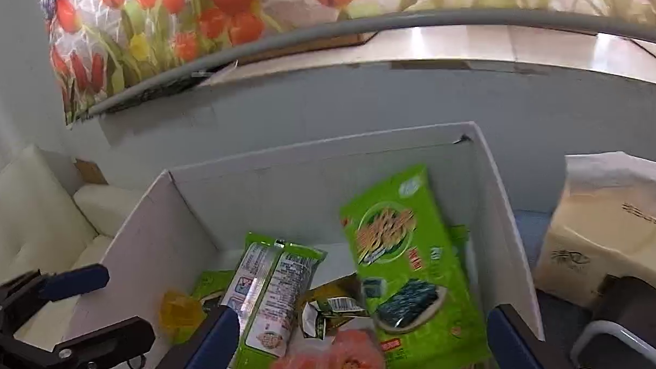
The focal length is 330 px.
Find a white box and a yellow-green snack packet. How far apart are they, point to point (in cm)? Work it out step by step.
White box: at (190, 225), depth ≈ 31.9 cm
Yellow-green snack packet: at (430, 327), depth ≈ 20.6 cm
Difference in the image plane ≈ 23.3 cm
Depth difference = 31.9 - 20.6 = 11.3 cm
Distance = sqrt(difference in the image plane^2 + depth difference^2) = sqrt(23.3^2 + 11.3^2) = 25.9 cm
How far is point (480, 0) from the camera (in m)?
0.26
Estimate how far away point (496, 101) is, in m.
0.33
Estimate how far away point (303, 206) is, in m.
0.30
